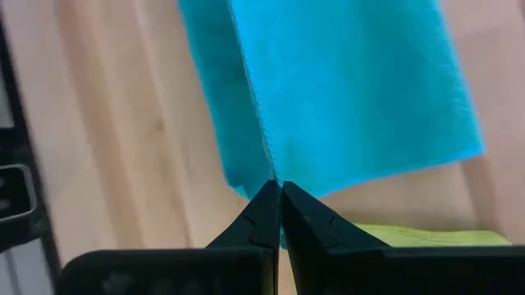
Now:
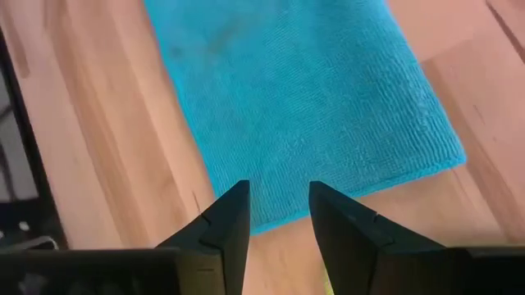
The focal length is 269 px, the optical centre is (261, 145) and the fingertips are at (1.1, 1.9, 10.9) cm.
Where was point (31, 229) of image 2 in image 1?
[2, 153]
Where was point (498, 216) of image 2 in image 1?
[475, 206]
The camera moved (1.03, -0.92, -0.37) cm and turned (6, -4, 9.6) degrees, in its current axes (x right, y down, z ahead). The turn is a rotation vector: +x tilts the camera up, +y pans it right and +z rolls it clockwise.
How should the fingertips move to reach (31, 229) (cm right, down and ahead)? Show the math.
In image 1: (2, 153)
Lens distortion: small
Without the rotation = (2, 153) rotated by (-6, 4, -9.6) degrees = (39, 220)
Disparity in y = 220 − 229 = -9 px, too small to triangulate
Depth ≈ 24.3 cm
Right of the camera ≈ -21.1 cm
Down from the camera ≈ 7.7 cm
From the fingertips = (right, down, depth) − fingertips = (-21.1, 7.7, 24.3) − (1.1, 1.9, 10.9) = (-22.2, 5.8, 13.4) cm
Between the fingers? no
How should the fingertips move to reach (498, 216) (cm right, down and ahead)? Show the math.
In image 1: (475, 206)
Lens distortion: small
Without the rotation = (475, 206) rotated by (-6, 4, -9.6) degrees = (524, 199)
Disparity in x = 524 − 498 = 26 px
Pixels from centre = 524 − 261 = 263 px
Depth = (focal length × move right − pixels from centre × move ahead) / disparity = (269 × 1.03 − 263 × (-0.37)) / 26 = (277.07 − (-97.31)) / 26 = 374.38 / 26 = 14.4 cm
Right of the camera ≈ 12.9 cm
Down from the camera ≈ 3.9 cm
From the fingertips = (right, down, depth) − fingertips = (12.9, 3.9, 14.4) − (1.1, 1.9, 10.9) = (11.8, 2.0, 3.5) cm
Between the fingers? no
